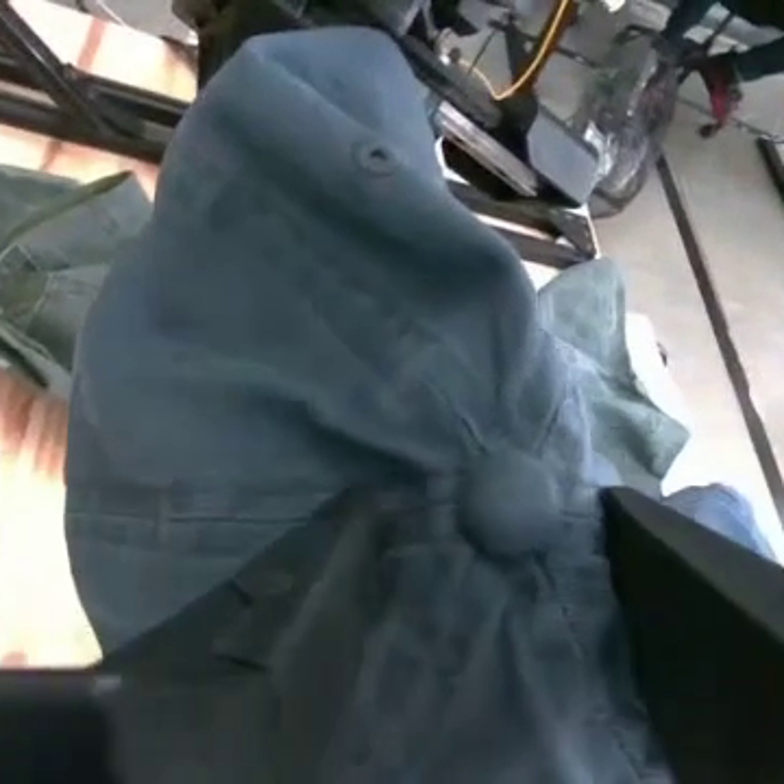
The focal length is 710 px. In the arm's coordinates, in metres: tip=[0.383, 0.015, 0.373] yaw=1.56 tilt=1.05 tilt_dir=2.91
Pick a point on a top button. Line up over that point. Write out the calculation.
Top button: at (510, 499)
Going straight down, the gripper lands at: (497, 511)
Error right in the image ~ -0.003 m
Error up in the image ~ -0.004 m
Image right, in the arm's axes = (cos(yaw), sin(yaw)) = (cos(1.56), sin(1.56)) = (0.011, 1.000)
Image up, in the arm's axes = (-sin(yaw), cos(yaw)) = (-1.000, 0.011)
Move = error right * image right + error up * image up = -0.003 * (0.011, 1.000) + (-0.004) * (-1.000, 0.011) = (0.004, -0.003) m
New position = tip + move = (0.383, 0.015) + (0.004, -0.003) = (0.387, 0.012) m
Distance to move = sqrt(0.004**2 + (-0.003)**2) = 0.005 m
Lined up already (within 0.02 m)? 0.005 < 0.02, so yes
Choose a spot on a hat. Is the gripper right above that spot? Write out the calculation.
Hat: at (321, 377)
Going straight down, the gripper lands at: (497, 511)
Error right in the image ~ -0.029 m
Error up in the image ~ 0.018 m
Image right, in the arm's axes = (cos(yaw), sin(yaw)) = (cos(1.56), sin(1.56)) = (0.011, 1.000)
Image up, in the arm's axes = (-sin(yaw), cos(yaw)) = (-1.000, 0.011)
Move = error right * image right + error up * image up = -0.029 * (0.011, 1.000) + 0.018 * (-1.000, 0.011) = (-0.018, -0.029) m
New position = tip + move = (0.383, 0.015) + (-0.018, -0.029) = (0.365, -0.014) m
Distance to move = sqrt((-0.018)**2 + (-0.029)**2) = 0.034 m
Lined up (within 0.02 m)? 0.034 >= 0.02, so no
